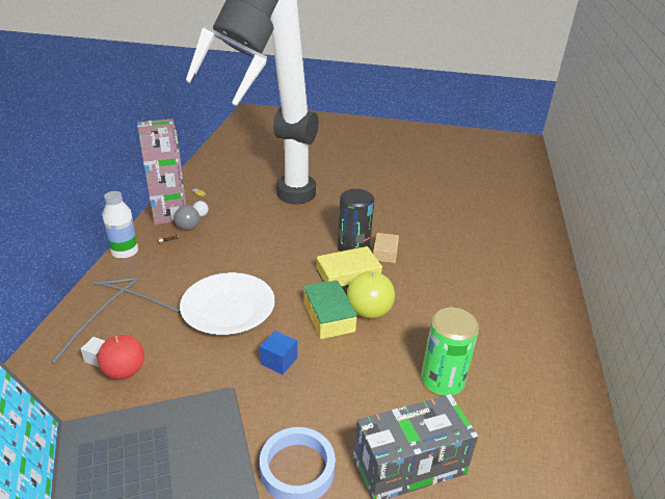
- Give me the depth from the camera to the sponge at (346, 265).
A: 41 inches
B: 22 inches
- A: 41 inches
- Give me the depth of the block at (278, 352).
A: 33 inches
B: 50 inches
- A: 33 inches
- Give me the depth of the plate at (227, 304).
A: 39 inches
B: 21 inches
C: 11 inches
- A: 39 inches
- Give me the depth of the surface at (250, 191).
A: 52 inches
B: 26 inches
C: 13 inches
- A: 52 inches
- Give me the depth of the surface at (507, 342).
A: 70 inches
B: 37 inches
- B: 37 inches
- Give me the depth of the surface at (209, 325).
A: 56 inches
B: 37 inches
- B: 37 inches
